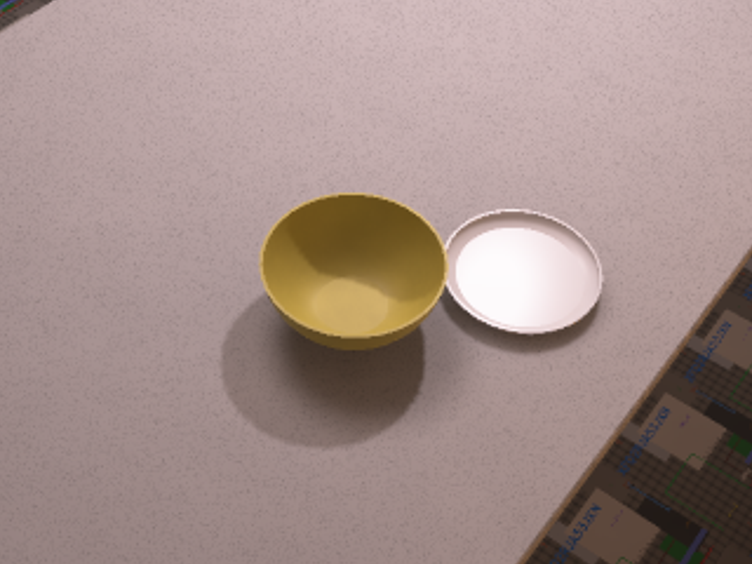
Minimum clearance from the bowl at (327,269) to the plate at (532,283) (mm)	25
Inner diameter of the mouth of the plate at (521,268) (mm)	151
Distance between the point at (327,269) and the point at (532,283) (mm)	200
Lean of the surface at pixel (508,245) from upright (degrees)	90
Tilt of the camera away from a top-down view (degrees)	39
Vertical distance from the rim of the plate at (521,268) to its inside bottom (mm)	11
